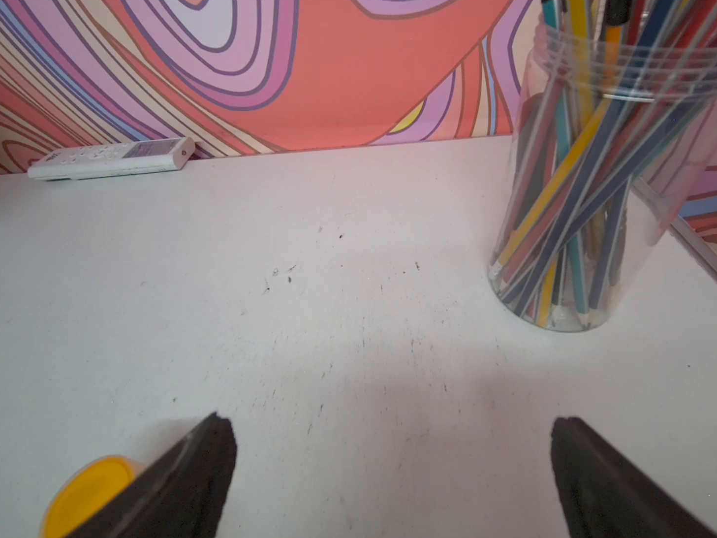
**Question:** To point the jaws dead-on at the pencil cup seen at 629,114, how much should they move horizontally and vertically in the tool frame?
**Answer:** 0.086 m right / 0.074 m up

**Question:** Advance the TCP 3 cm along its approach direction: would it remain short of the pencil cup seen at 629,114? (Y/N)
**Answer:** Y

